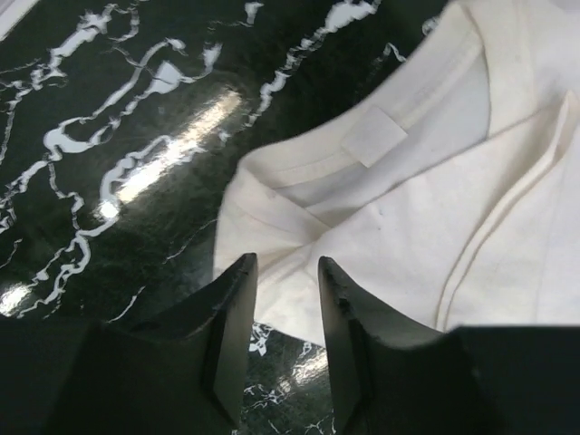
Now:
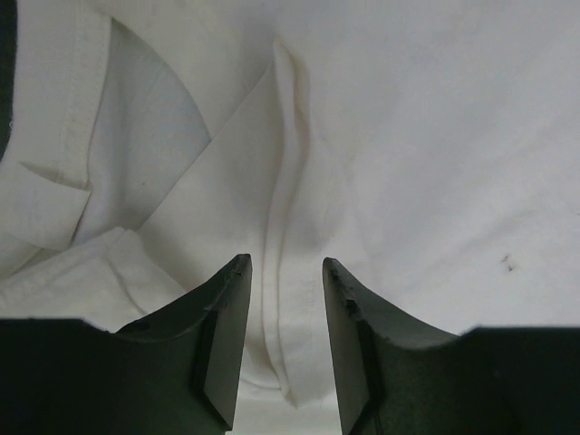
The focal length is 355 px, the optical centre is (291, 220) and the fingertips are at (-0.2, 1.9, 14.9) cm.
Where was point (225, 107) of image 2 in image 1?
[508, 122]
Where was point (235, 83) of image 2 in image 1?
[523, 110]
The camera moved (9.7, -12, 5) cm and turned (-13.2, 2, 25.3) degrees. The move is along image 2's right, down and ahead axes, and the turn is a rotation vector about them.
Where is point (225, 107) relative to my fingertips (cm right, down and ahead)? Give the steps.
Same point in image 1: (508, 122)
Lens distortion: small
With the camera's turn undone = (508, 122) rotated by (13.2, -2, -25.3) degrees = (430, -63)
Shift in x = 430 - 225 = 205 px
Pixels from centre = 430 - 291 = 139 px
Depth = (focal length × move right - pixels from centre × move ahead) / shift = (355 × 9.7 - 139 × 5) / 205 = (3443.5 - 695) / 205 = 2748.5 / 205 = 13.4 cm
Right of the camera = (x - centre x) × depth / focal length = (225 - 291) × 13.4 / 355 = -2.5 cm
Down from the camera = (y - centre y) × depth / focal length = (107 - 220) × 13.4 / 355 = -4.3 cm
From the fingertips = (right, down, depth) - fingertips = (-2.5, -4.3, 13.4) - (-0.2, 1.9, 14.9) = (-2.3, -6.2, -1.5) cm
Between the fingers? no
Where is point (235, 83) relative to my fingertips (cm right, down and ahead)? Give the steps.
Same point in image 1: (523, 110)
Lens distortion: small
With the camera's turn undone = (523, 110) rotated by (13.2, -2, -25.3) degrees = (441, -84)
Shift in x = 441 - 235 = 206 px
Pixels from centre = 441 - 291 = 150 px
Depth = (focal length × move right - pixels from centre × move ahead) / shift = (355 × 9.7 - 150 × 5) / 206 = (3443.5 - 750) / 206 = 2693.5 / 206 = 13.1 cm
Right of the camera = (x - centre x) × depth / focal length = (235 - 291) × 13.1 / 355 = -2.1 cm
Down from the camera = (y - centre y) × depth / focal length = (83 - 220) × 13.1 / 355 = -5.1 cm
From the fingertips = (right, down, depth) - fingertips = (-2.1, -5.1, 13.1) - (-0.2, 1.9, 14.9) = (-1.9, -7.0, -1.8) cm
Between the fingers? no
